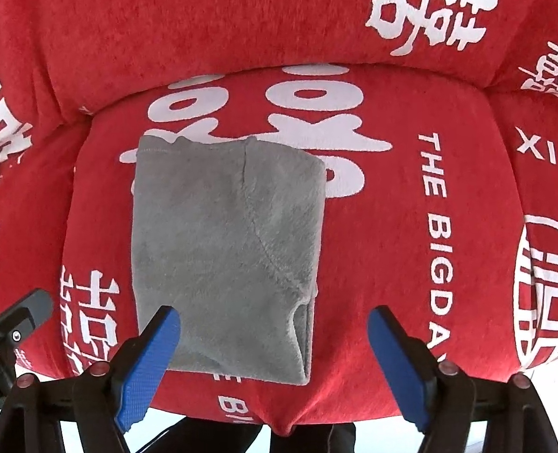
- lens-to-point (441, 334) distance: 12 inches.
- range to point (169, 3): 10 inches.
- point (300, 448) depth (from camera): 13 inches.
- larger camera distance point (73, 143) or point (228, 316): Point (73, 143).
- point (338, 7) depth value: 10 inches.
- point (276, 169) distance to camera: 12 inches.
